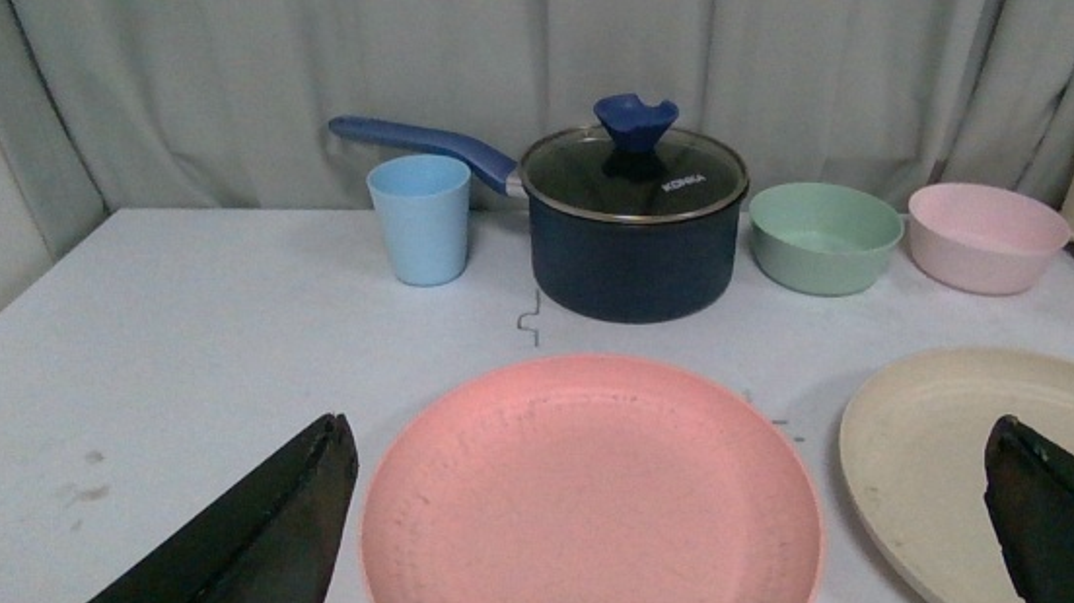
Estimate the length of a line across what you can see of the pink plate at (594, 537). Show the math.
Physical span ≈ 21.5 cm
Edge pixels: (360, 534), (823, 534)
Span in the image = 823 - 360 = 463 px
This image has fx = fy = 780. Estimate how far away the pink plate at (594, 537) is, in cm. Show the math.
Distance from the camera = focal length · physical span / span in the image = 780 · 21.5 / 463 = 36.2 cm
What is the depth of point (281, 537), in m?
0.080
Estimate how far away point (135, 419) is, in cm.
48.3
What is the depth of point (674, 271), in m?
0.538
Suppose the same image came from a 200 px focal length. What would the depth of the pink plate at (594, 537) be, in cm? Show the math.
Distance from the camera = focal length · physical span / span in the image = 200 · 21.5 / 463 = 9.3 cm
